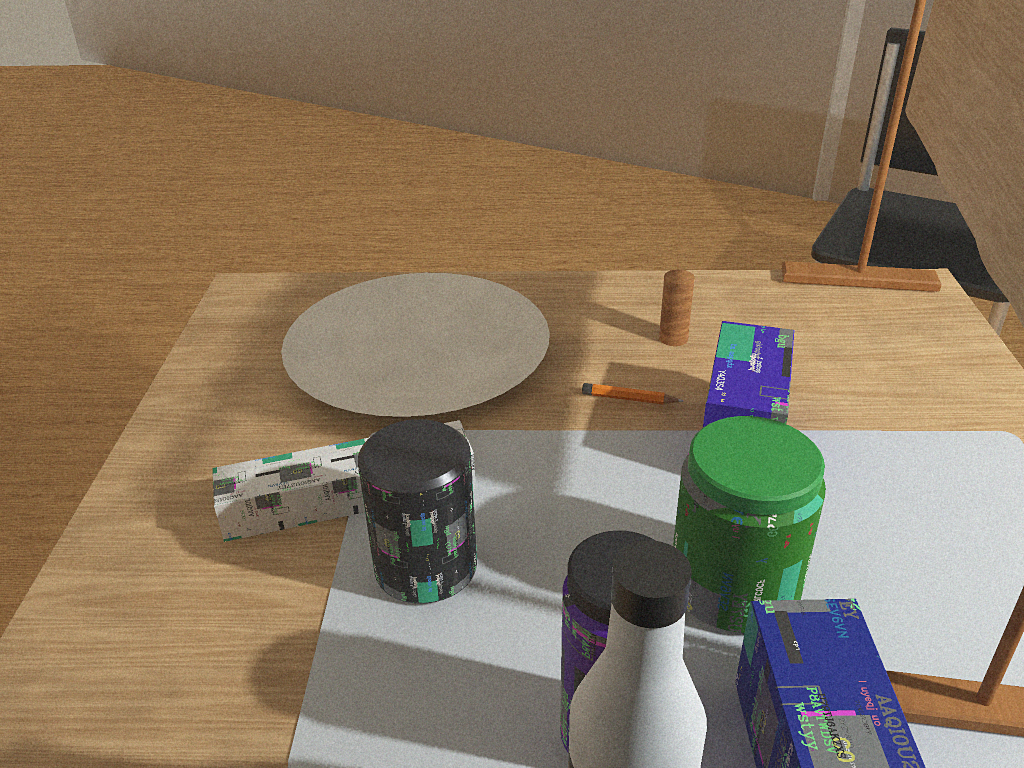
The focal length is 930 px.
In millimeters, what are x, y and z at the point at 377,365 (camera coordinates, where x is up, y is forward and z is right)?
(18, 878, -127)

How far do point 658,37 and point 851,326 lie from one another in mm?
2751

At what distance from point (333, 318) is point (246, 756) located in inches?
18.96

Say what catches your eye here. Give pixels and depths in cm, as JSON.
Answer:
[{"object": "cylinder", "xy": [676, 307], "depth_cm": 88.0}, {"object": "plate", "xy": [415, 344], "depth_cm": 90.7}]

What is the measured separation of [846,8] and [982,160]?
108.46 inches

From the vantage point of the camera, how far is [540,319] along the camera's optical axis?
91.6 centimetres

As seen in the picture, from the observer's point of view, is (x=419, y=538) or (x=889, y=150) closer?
(x=419, y=538)

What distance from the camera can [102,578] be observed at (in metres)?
0.67

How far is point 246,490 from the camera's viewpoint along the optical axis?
2.248ft

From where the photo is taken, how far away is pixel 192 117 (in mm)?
4274

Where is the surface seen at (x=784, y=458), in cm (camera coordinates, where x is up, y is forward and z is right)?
(-4.6, 57.4, 16.9)

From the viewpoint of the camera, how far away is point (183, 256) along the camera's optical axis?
123.15 inches

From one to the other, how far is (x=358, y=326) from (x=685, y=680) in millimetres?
623

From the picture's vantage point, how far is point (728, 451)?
1.906 feet

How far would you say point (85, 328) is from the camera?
275.7cm

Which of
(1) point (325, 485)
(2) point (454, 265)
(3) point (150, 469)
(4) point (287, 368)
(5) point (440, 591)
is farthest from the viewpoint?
(2) point (454, 265)

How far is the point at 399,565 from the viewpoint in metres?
0.62

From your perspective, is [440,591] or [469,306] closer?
[440,591]
